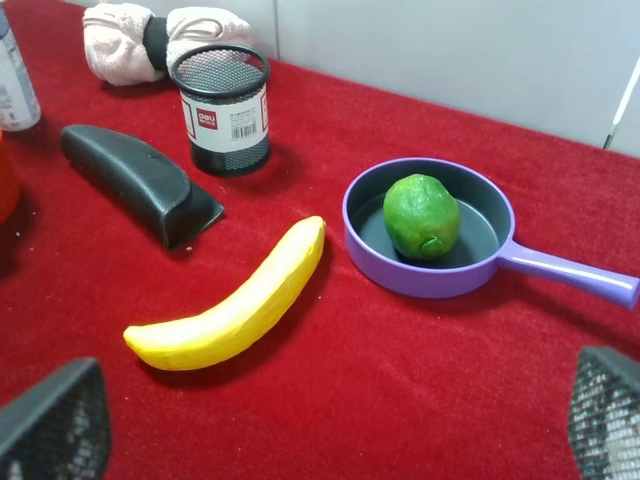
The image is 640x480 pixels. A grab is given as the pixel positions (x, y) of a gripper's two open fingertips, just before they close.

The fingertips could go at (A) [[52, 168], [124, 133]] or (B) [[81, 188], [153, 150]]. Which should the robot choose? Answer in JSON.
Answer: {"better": "B", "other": "off_balance"}

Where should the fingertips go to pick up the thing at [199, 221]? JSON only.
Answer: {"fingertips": [[110, 205], [210, 186]]}

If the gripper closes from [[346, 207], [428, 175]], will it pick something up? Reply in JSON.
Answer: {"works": false, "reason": "slips"}

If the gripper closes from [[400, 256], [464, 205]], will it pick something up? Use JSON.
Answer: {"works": true}

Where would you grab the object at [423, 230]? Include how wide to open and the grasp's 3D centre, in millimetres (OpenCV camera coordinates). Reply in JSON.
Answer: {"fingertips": [[371, 209], [470, 219]], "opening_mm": 84, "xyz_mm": [84, -23, 518]}

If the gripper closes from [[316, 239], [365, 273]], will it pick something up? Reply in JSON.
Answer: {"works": false, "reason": "finger_hits_object"}

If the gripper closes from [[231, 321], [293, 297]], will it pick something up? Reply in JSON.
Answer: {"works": false, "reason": "too_narrow"}

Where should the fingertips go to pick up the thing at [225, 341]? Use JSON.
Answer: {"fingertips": [[229, 284], [283, 351]]}

